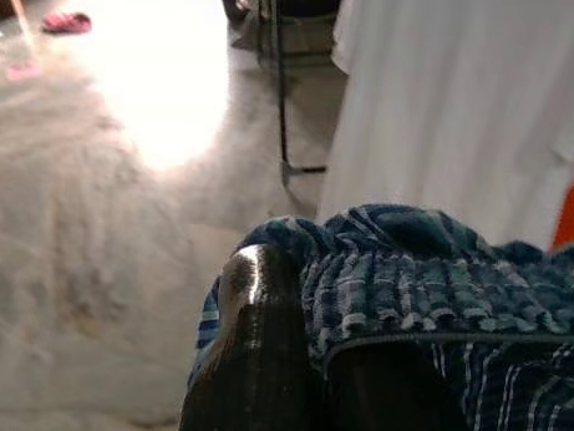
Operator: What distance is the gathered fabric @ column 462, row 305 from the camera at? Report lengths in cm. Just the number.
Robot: 7.1
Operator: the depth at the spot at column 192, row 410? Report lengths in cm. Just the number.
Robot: 6.0
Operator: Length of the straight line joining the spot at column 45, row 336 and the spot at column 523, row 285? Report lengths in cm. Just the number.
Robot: 102.9
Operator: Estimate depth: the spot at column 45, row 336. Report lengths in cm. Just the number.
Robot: 94.7
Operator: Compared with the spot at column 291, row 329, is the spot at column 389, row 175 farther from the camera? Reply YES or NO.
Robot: YES
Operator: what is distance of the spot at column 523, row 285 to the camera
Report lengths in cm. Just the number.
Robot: 8.0
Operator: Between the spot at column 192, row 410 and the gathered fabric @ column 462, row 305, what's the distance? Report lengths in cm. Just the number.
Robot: 4.0
